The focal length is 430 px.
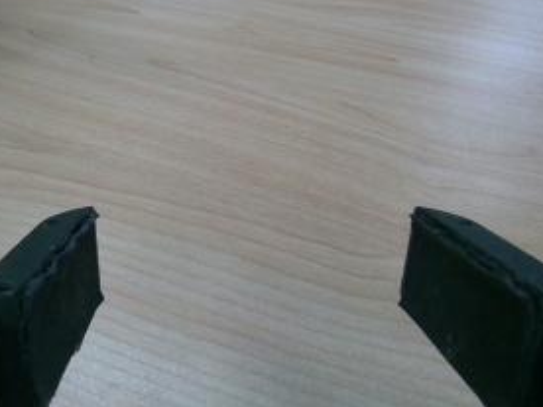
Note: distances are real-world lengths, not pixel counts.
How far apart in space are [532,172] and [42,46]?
0.280 metres

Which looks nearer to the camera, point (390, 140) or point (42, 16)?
point (390, 140)

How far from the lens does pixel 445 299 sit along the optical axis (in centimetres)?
8.6

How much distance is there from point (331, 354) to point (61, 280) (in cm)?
10.1

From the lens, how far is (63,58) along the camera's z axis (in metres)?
0.243

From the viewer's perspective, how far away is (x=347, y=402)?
0.457ft

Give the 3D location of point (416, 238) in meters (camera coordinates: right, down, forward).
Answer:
(0.030, 0.007, 0.094)

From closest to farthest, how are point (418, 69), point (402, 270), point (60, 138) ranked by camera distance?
point (402, 270), point (60, 138), point (418, 69)

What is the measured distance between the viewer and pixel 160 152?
0.660 ft

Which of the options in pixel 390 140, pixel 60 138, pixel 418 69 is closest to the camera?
pixel 60 138

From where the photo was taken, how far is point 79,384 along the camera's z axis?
0.425ft

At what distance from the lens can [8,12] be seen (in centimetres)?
27.2

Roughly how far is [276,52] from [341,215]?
0.131m

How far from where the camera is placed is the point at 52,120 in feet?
0.679

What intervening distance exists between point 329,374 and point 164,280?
0.067 metres

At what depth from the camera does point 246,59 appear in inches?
10.26

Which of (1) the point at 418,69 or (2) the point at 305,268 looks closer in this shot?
(2) the point at 305,268

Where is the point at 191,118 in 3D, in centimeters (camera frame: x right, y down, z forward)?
(-4.2, -4.4, 21.9)

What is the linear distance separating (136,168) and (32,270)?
131mm

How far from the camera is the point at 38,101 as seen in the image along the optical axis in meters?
0.215

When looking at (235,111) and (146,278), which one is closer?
(146,278)

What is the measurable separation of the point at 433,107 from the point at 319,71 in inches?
2.60

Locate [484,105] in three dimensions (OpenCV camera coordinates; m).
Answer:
(0.116, -0.054, 0.254)
